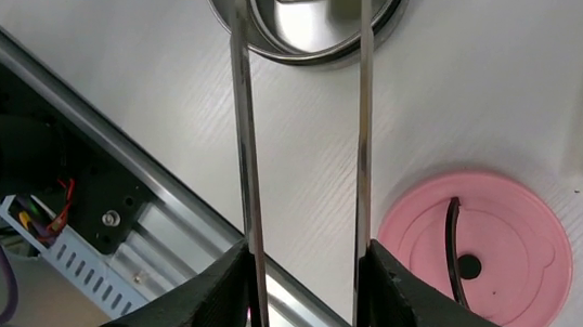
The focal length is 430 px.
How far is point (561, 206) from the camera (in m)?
0.27
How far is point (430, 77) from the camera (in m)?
0.28
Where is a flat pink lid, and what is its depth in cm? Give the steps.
Pixel: (518, 270)
Endpoints: (406, 192), (568, 291)
Size in the image = √((568 − 406)² + (291 − 192)²) = 190 px
Real size ≈ 11.6 cm
Distance = focal length × real size ÷ size in the image = 430 × 11.6 ÷ 190 = 26.3 cm
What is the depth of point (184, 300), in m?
0.09
